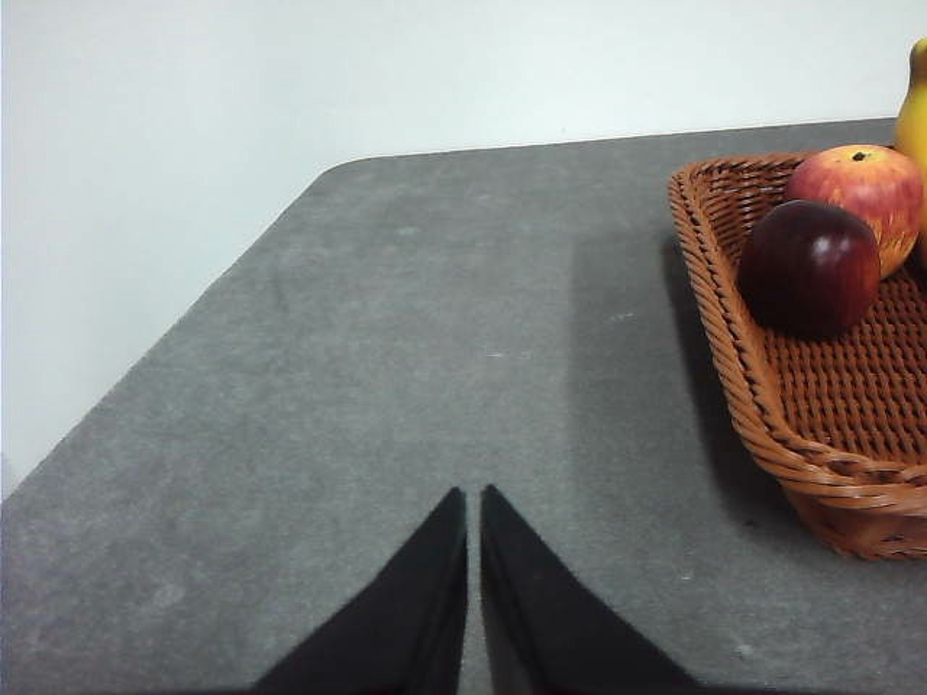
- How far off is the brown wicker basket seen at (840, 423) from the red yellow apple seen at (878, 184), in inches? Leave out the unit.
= 5.4
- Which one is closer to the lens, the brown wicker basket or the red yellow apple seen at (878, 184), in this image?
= brown wicker basket
